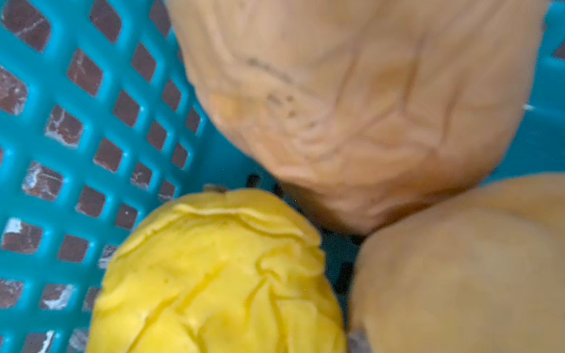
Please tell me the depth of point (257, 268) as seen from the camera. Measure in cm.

Roughly 6.5 centimeters

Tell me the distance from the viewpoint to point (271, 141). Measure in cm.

Roughly 7.3 centimeters

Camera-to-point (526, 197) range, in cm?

Roughly 7.5 centimeters

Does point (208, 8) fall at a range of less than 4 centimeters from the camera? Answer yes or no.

No

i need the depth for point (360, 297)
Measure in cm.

Roughly 7.6 centimeters

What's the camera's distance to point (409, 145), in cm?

Roughly 7.0 centimeters

